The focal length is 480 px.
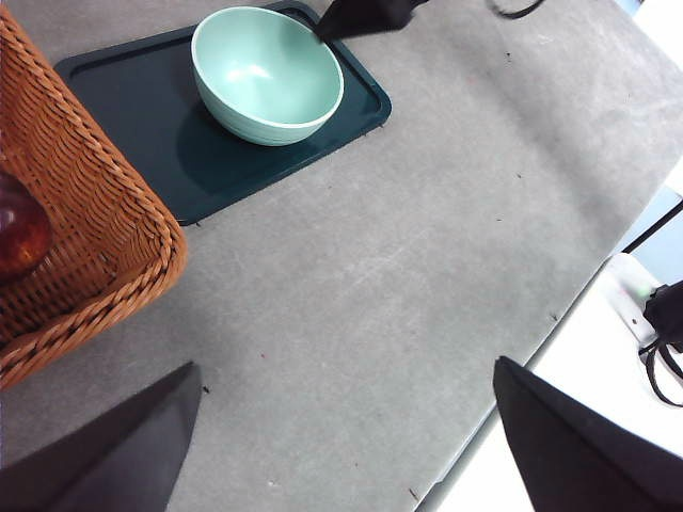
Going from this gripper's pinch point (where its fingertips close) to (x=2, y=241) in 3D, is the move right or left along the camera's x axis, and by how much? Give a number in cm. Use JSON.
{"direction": "left", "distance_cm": 17.6}

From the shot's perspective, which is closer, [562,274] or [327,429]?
[327,429]

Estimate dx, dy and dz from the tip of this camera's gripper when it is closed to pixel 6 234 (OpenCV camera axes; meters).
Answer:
(-0.175, -0.041, 0.124)

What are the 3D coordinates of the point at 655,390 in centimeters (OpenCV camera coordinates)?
(29.3, 12.9, 46.5)

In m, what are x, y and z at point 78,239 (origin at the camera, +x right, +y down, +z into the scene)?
(-0.177, -0.011, 0.319)

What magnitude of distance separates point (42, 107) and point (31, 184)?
2.12 inches

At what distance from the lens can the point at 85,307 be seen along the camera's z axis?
0.833 feet

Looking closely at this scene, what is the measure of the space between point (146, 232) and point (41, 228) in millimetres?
53

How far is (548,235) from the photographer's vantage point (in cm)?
51.0

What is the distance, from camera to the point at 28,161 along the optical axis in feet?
1.078

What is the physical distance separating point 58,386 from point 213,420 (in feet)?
0.304

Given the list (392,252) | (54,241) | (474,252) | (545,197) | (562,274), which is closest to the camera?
(54,241)

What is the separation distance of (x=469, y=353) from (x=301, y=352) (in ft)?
0.480

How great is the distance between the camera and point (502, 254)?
0.472m

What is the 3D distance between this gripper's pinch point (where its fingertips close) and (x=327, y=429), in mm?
231

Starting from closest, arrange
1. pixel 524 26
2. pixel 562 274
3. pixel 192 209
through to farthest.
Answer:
pixel 192 209 < pixel 562 274 < pixel 524 26

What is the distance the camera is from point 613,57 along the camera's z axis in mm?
741

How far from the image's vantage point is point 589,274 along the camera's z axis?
1.664ft

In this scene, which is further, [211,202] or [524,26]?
[524,26]

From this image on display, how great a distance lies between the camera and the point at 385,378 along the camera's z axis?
1.210 ft

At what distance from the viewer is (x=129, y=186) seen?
0.290 metres

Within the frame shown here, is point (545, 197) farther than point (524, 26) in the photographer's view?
No

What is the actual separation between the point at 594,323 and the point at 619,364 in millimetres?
42

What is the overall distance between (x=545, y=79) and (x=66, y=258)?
59.5 centimetres

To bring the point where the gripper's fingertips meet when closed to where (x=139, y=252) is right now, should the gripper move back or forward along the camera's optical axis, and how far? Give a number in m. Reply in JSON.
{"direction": "forward", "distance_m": 0.174}

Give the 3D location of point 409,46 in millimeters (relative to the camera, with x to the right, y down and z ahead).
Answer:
(68, -241, 558)

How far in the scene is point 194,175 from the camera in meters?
0.379
